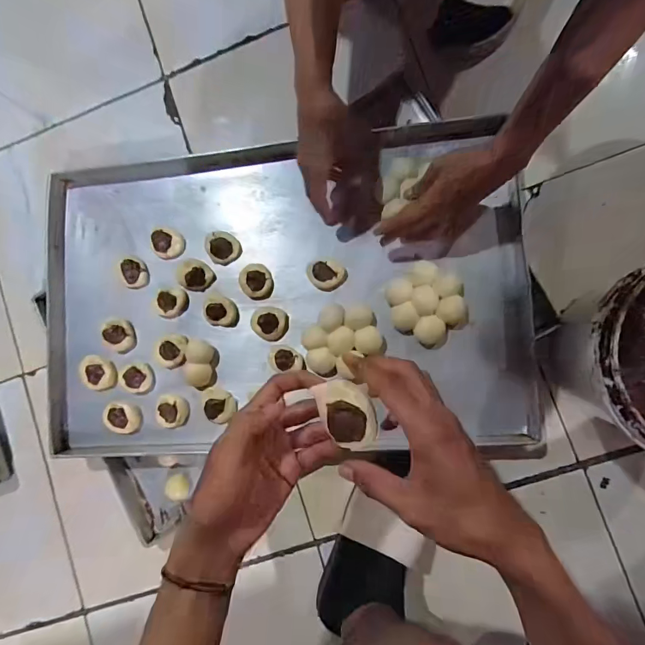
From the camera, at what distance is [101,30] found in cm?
80.7

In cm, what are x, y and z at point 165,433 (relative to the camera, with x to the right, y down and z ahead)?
(-24.4, 17.1, 58.8)

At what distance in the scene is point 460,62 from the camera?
593 millimetres

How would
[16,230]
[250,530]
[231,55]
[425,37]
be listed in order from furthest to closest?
[231,55] > [16,230] > [425,37] > [250,530]

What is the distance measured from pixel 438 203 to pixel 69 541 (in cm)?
78.2

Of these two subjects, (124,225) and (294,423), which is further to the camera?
(124,225)

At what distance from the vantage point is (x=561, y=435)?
0.540 metres

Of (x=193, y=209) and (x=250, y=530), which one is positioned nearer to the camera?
(x=250, y=530)

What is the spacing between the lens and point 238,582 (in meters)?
0.566

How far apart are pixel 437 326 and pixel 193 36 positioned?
0.773 meters

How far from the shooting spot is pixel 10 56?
2.494 ft

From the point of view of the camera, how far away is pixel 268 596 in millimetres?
576

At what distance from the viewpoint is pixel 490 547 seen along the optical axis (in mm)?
247

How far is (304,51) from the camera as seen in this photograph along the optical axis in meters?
0.435

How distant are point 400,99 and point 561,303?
1.291 ft

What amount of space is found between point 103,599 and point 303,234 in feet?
2.236

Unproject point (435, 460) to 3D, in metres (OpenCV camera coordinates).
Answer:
(0.081, 0.098, 0.270)

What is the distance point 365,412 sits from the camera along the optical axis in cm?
30.1

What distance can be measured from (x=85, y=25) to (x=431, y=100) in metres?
0.755

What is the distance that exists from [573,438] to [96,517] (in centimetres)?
77.3

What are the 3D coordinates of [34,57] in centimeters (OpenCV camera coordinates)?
(-58.7, -54.1, 77.3)

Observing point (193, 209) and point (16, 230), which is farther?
point (16, 230)

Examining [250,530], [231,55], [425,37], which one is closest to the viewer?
[250,530]
